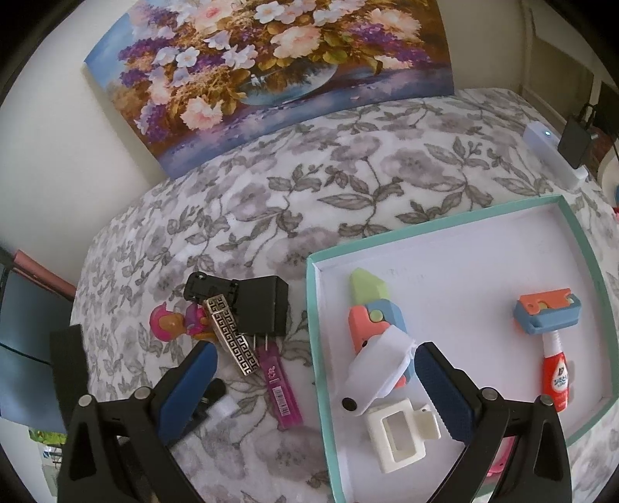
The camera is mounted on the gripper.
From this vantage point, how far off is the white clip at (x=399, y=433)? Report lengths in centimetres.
12.6 cm
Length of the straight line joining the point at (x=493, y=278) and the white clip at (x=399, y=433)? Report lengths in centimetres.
14.9 cm
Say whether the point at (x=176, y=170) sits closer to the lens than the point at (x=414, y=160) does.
No
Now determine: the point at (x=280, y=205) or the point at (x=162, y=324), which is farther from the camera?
The point at (x=280, y=205)
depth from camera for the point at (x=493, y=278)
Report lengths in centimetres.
16.5 cm
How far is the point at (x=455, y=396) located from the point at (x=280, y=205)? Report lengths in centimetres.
26.0 cm
